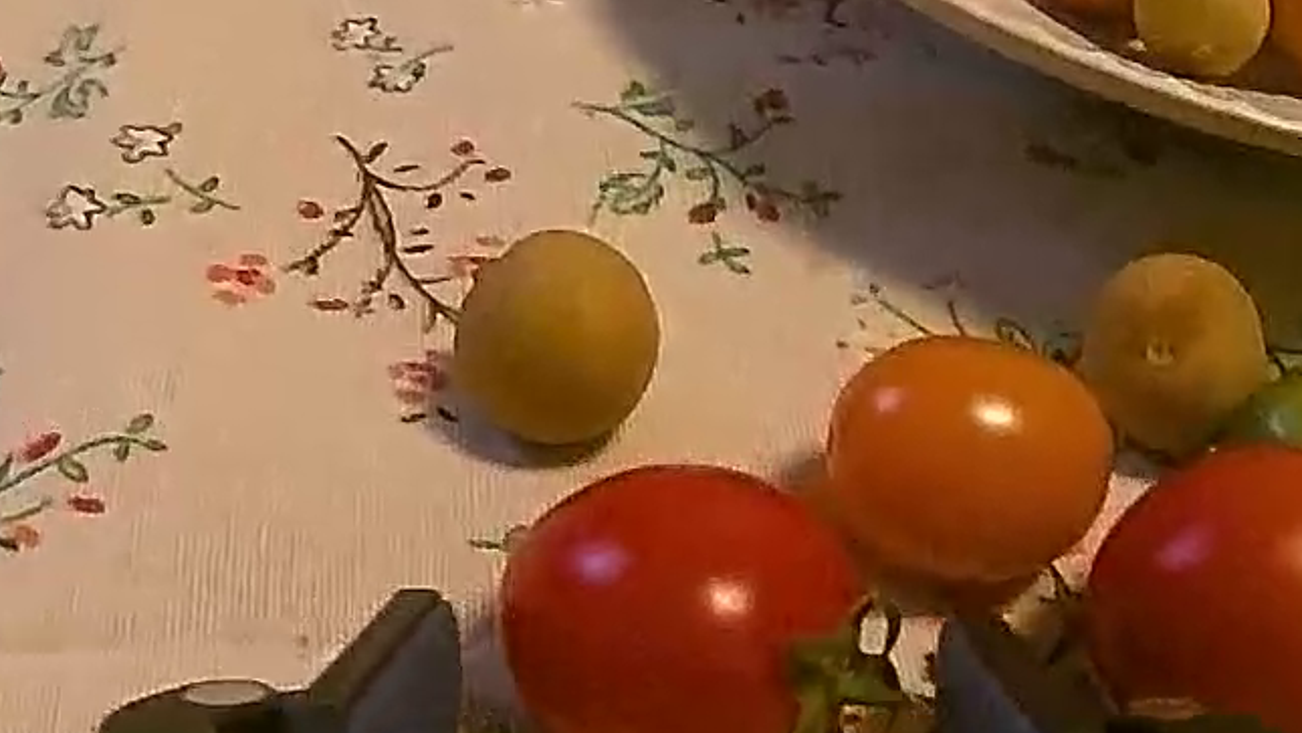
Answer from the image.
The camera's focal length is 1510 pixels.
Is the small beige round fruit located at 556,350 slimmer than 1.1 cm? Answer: No.
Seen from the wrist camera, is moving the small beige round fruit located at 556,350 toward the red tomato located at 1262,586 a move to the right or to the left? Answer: Right.
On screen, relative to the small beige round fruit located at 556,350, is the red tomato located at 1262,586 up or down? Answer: Down.
